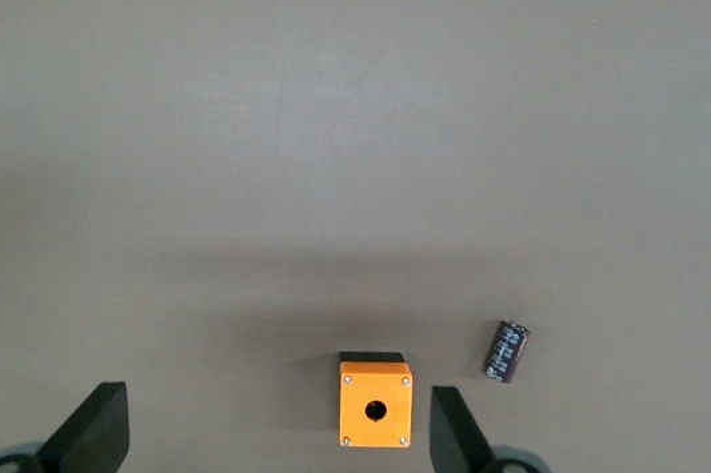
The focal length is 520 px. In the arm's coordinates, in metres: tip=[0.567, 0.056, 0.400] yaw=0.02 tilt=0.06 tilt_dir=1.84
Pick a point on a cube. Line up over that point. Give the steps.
Cube: at (375, 403)
Where the gripper would land: (310, 243)
Gap right in the image ≈ 0.067 m
Gap up in the image ≈ -0.163 m
Image right, in the arm's axes = (cos(yaw), sin(yaw)) = (cos(0.02), sin(0.02)) = (1.000, 0.020)
Image up, in the arm's axes = (-sin(yaw), cos(yaw)) = (-0.020, 1.000)
Move = gap right × image right + gap up × image up = 0.067 × (1.000, 0.020) + (-0.163) × (-0.020, 1.000) = (0.070, -0.162) m
New position = tip + move = (0.567, 0.056) + (0.070, -0.162) = (0.637, -0.106) m
Length of the move = √(0.070² + (-0.162)²) = 0.176 m
Lined up to begin with (within 0.02 m)? 0.176 ≥ 0.02, so no
